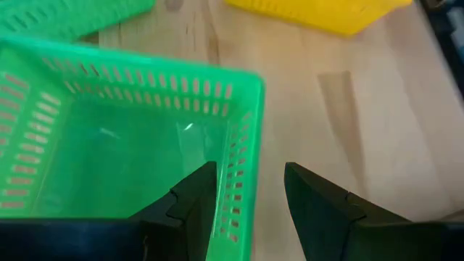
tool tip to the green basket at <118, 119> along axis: 7.3 cm
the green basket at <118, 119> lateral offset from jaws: 9.8 cm to the left
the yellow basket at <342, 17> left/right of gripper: Right
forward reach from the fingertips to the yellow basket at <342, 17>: 12.2 cm
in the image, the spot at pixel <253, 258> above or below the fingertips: Below
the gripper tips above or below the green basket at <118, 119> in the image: Below
